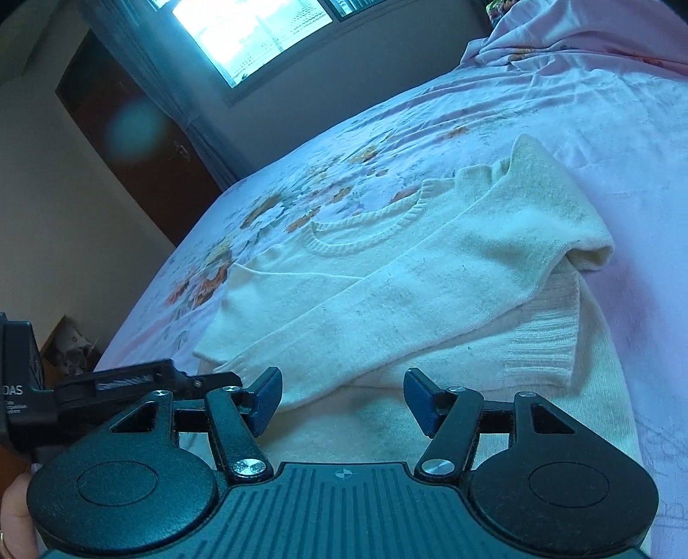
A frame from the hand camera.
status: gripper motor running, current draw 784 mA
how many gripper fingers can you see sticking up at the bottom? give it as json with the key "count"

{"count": 2}

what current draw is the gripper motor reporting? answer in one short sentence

the gripper motor is drawing 784 mA.

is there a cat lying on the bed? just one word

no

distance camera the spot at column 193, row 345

about 40.7 cm

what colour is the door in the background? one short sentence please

the door is dark brown.

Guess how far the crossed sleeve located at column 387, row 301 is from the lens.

about 24.2 cm

